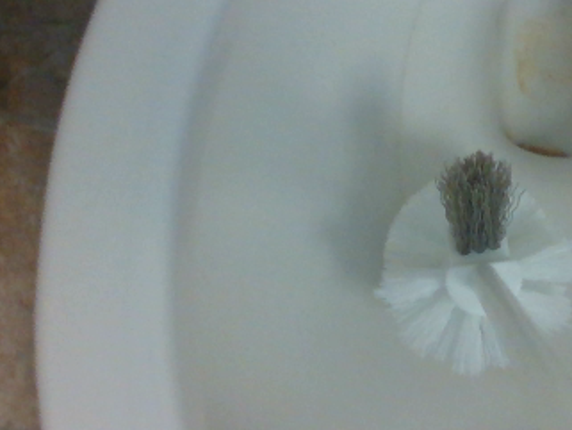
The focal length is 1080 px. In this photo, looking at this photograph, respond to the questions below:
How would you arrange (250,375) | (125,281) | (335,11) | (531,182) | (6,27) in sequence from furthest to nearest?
(6,27) → (531,182) → (335,11) → (250,375) → (125,281)

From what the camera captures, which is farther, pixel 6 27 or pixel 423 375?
pixel 6 27

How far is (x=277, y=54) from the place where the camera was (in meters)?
0.418

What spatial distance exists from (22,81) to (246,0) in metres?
0.425

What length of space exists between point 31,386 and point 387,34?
1.301ft

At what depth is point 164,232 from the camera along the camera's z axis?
1.123 ft

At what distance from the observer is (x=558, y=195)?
0.538m

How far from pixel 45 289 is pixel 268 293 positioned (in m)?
0.108

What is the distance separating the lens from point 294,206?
44.4 centimetres

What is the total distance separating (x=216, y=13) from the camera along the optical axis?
0.347m

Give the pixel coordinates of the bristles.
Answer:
[478,288]

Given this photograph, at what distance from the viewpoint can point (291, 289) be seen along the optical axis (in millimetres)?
438

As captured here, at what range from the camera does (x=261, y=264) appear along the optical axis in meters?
0.423

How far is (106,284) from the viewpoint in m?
0.340

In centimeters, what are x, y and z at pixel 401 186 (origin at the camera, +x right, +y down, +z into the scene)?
(5.4, -1.3, 49.9)

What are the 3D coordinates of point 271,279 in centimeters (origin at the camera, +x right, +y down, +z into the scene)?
(-0.5, 2.5, 42.9)

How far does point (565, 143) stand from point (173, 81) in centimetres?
32.0

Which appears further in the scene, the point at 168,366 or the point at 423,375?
the point at 423,375
